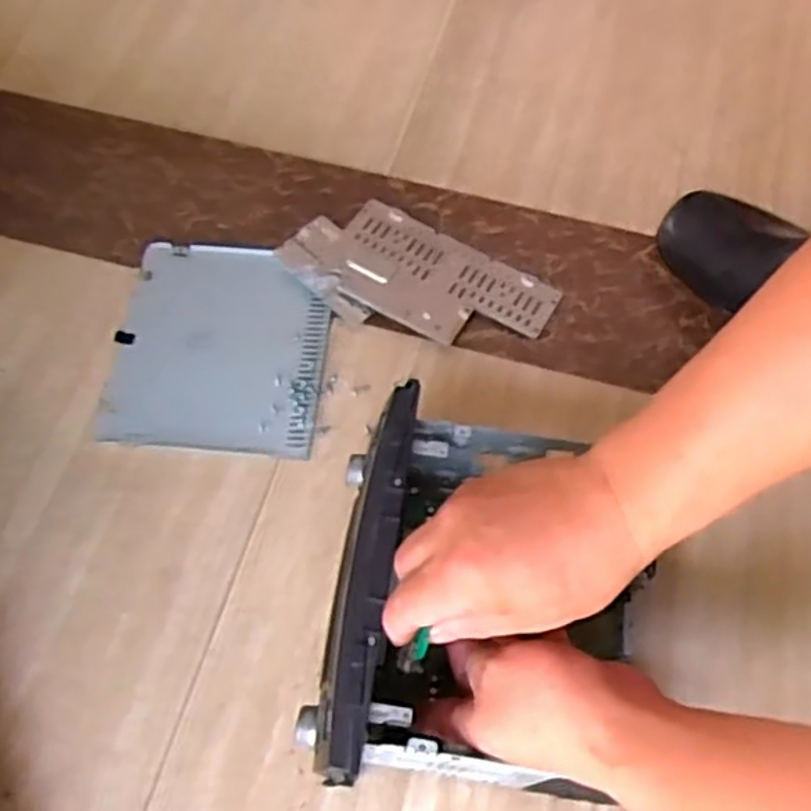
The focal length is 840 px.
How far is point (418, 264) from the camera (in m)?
0.648
